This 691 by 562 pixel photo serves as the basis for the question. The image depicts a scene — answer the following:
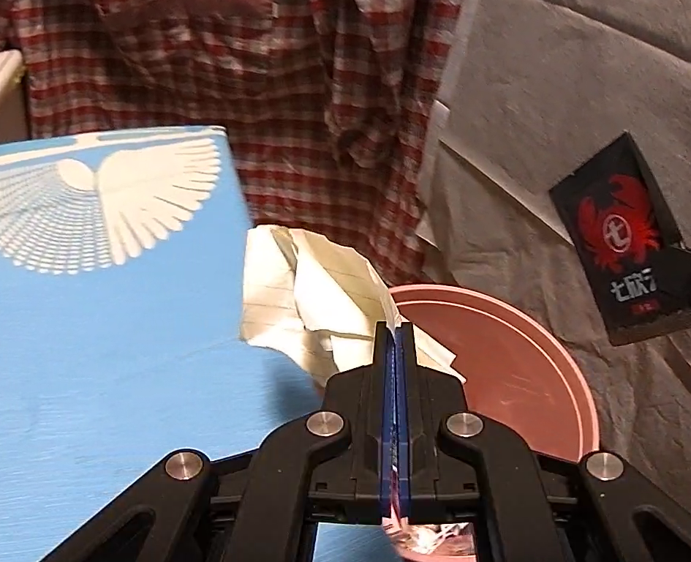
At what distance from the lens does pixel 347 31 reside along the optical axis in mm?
471

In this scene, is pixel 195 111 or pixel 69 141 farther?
pixel 195 111

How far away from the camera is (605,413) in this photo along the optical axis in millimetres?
353

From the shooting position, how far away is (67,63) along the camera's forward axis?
60.8 cm

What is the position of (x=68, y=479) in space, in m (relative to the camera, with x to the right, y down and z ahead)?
(-0.163, 0.120, 0.208)

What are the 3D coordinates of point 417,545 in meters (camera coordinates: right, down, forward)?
(0.068, 0.292, 0.427)

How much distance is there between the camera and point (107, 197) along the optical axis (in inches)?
14.59

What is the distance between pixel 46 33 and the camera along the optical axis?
0.55 m

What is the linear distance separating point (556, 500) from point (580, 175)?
6.21 inches

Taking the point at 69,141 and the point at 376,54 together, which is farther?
the point at 376,54

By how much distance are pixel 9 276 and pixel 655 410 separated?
1.779 ft

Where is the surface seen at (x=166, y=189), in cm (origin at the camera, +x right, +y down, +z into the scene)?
(-16.8, -8.0, 38.9)

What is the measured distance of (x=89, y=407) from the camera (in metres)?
0.24

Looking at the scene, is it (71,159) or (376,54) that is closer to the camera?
(71,159)

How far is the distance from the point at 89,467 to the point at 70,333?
103mm

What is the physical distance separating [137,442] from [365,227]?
0.56m

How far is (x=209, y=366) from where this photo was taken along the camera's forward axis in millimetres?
274

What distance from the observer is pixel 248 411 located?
25.5cm

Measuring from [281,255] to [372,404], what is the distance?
0.242 ft

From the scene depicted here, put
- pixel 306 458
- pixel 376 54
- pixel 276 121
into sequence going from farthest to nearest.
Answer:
1. pixel 276 121
2. pixel 376 54
3. pixel 306 458

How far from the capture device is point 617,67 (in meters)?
0.27

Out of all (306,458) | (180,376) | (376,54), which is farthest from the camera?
(376,54)

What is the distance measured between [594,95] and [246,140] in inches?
22.14
